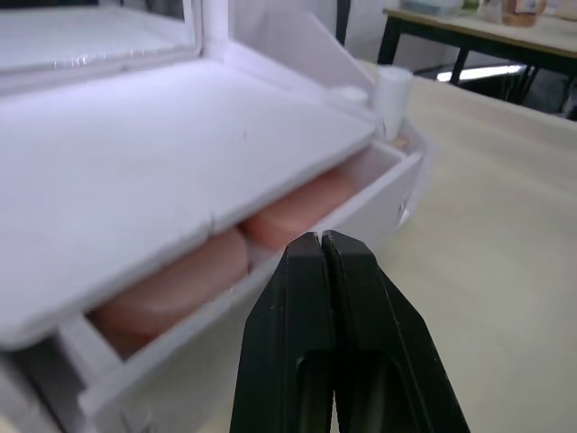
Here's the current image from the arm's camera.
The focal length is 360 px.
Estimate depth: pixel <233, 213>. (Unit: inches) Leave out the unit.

4.4

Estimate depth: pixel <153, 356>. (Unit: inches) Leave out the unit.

3.0

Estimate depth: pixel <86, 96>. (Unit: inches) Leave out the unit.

6.7

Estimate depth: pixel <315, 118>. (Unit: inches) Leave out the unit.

6.8

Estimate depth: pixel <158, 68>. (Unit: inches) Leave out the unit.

7.9

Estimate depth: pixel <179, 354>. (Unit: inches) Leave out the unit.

3.2

